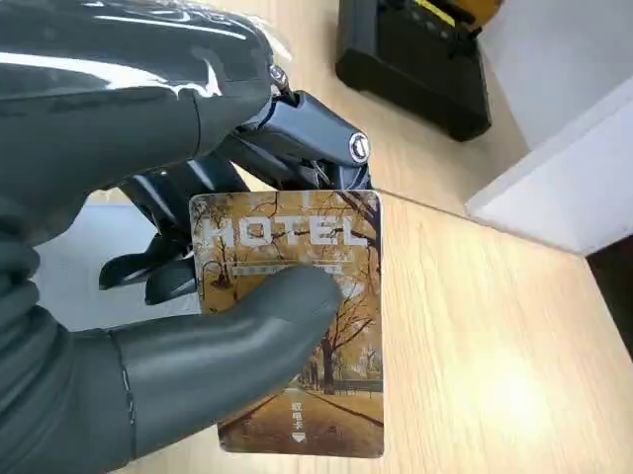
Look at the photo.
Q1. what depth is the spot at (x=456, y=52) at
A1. 43.1 centimetres

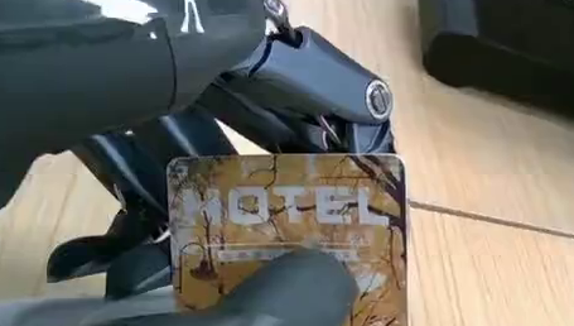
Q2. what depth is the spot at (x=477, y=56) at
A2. 31.0 centimetres

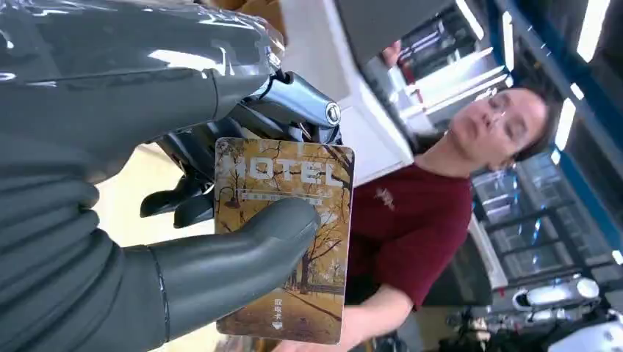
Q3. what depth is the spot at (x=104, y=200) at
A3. 28.4 centimetres

